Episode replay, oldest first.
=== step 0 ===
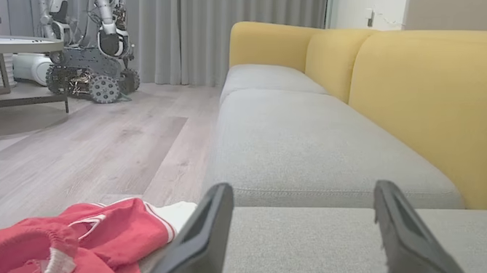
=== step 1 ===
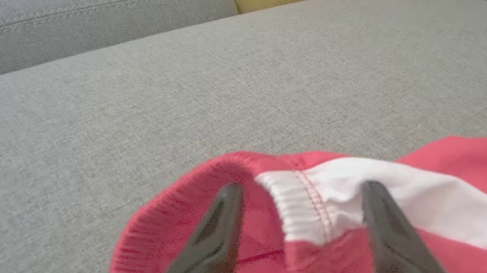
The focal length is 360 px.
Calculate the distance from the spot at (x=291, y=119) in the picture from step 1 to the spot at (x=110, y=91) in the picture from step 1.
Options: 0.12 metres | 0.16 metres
0.12 metres
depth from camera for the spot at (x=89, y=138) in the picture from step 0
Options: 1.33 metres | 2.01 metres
2.01 metres
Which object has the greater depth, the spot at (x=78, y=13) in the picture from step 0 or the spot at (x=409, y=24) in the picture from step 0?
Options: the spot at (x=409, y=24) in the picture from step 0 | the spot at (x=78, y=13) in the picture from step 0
the spot at (x=78, y=13) in the picture from step 0
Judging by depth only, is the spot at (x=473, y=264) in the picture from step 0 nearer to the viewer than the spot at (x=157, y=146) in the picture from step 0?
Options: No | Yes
Yes
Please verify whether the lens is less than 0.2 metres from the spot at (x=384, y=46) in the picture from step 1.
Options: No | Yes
No
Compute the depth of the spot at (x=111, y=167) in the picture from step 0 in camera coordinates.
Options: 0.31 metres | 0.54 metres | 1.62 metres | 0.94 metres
1.62 metres
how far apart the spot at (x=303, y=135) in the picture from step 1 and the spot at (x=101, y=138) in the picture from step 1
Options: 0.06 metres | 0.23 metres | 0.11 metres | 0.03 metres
0.11 metres
